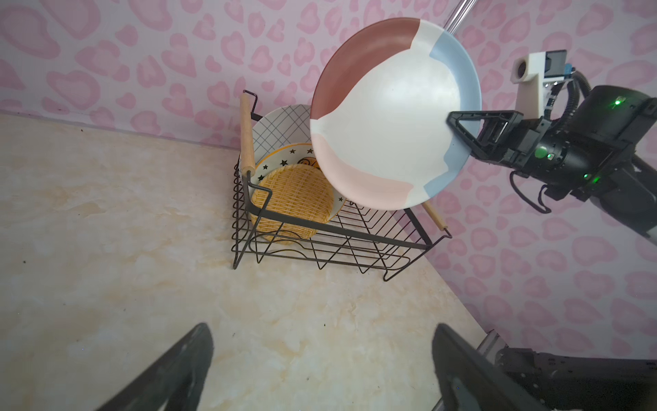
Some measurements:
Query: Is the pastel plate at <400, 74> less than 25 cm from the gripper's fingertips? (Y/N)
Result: N
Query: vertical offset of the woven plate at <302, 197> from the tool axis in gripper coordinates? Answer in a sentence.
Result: For the arm to point straight at the woven plate at <302, 197>, its up/down shift in the tool frame is 11.7 cm down.
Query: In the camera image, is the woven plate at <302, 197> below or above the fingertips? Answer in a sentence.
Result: In the camera image, the woven plate at <302, 197> is above the fingertips.
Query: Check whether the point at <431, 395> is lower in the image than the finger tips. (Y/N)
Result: Y.
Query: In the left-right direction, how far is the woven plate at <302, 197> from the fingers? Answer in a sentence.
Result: The left/right gap between the gripper fingers and the woven plate at <302, 197> measures 3.1 cm left.
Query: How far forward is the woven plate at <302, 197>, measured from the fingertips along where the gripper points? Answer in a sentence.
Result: The along-axis distance from the fingertips to the woven plate at <302, 197> works out to 38.1 cm.
